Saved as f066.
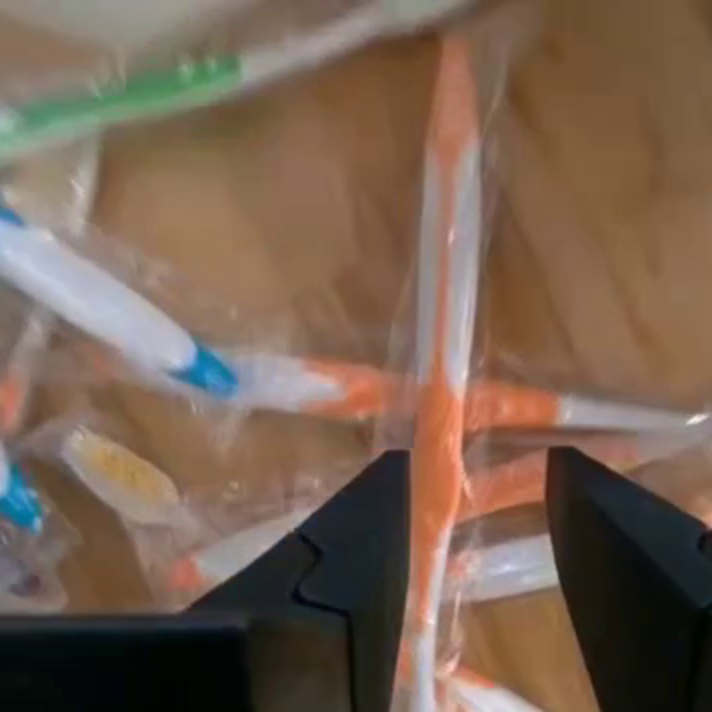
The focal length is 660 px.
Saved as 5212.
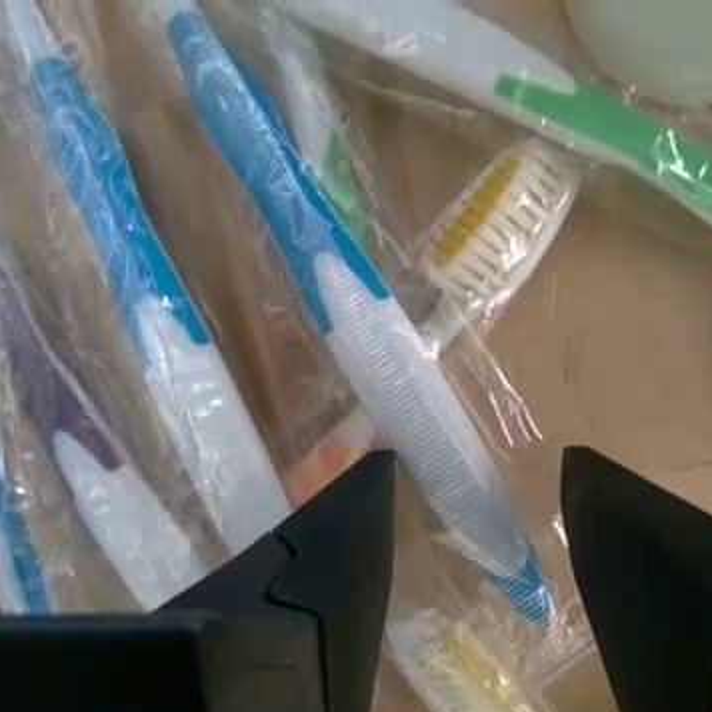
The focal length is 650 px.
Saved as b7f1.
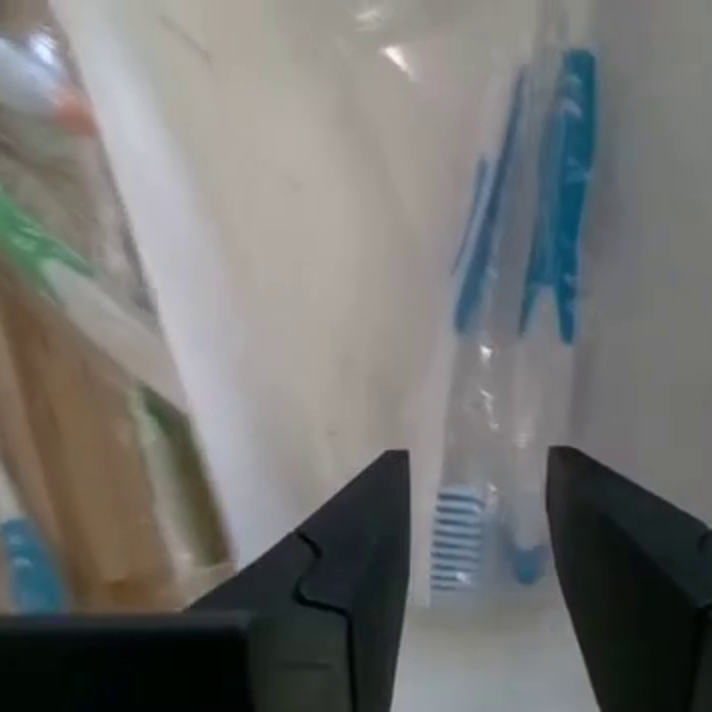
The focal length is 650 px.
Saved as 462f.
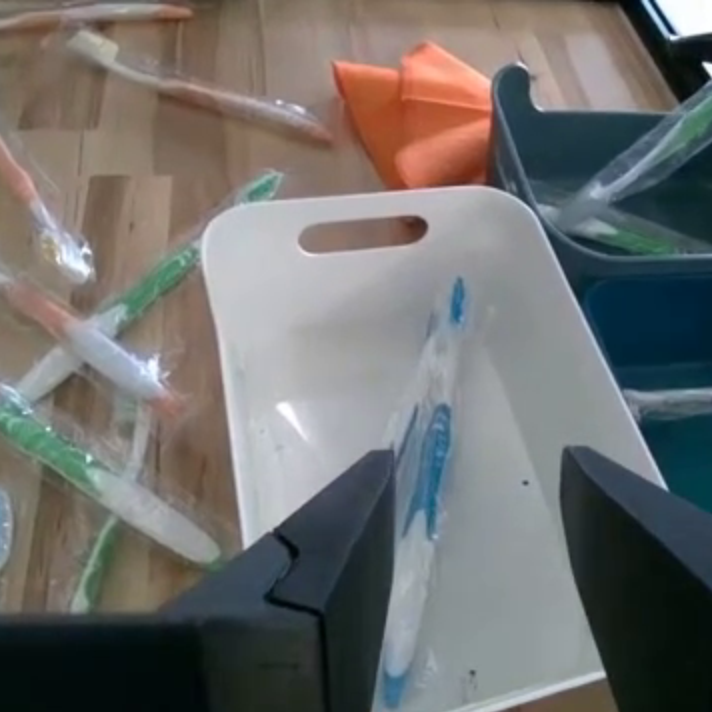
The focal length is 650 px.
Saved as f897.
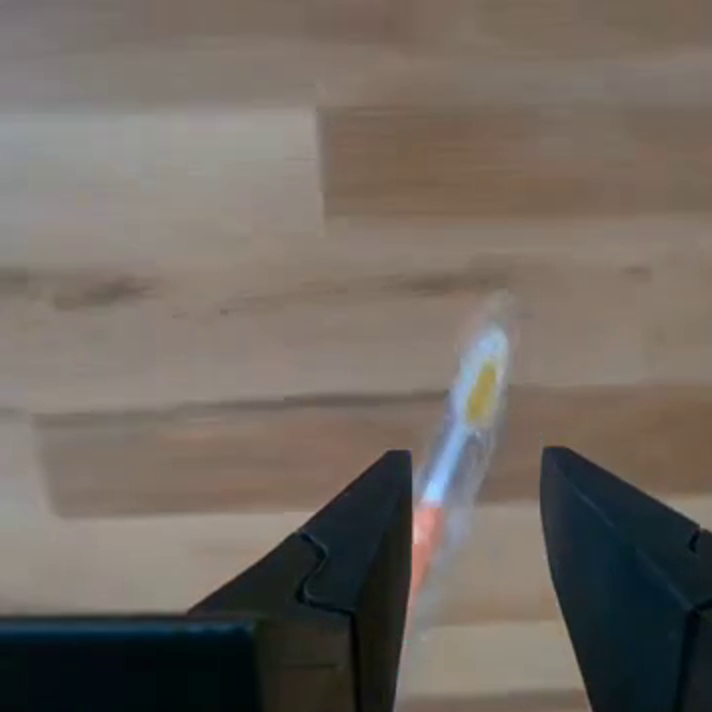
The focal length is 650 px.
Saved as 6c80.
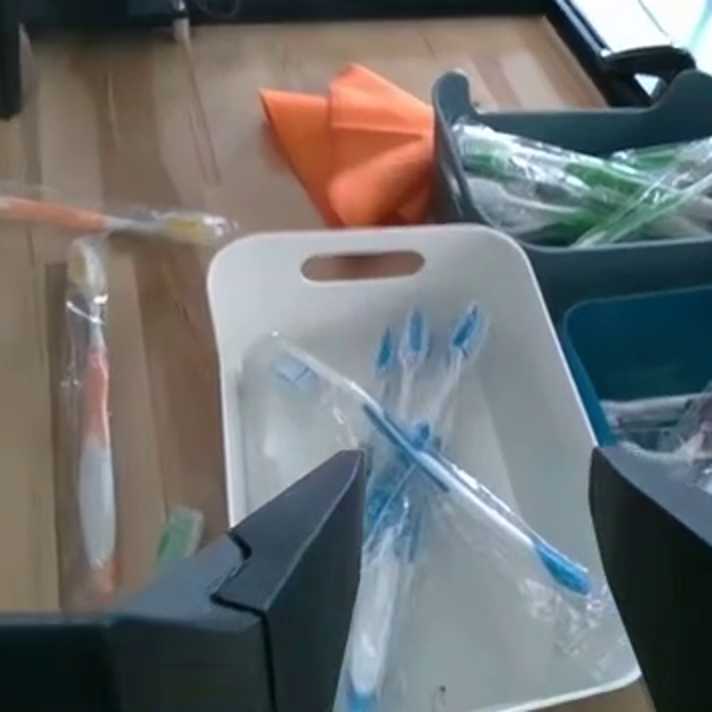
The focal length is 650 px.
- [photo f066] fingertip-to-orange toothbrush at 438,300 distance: 5.3 cm
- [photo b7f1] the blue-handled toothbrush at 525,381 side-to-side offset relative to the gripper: right: 1.3 cm
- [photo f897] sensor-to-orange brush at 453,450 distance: 21.6 cm
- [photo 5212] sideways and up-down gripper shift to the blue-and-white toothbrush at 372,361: left: 2.0 cm, up: 1.7 cm
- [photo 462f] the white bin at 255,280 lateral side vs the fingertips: left
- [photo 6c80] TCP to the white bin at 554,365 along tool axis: 15.0 cm
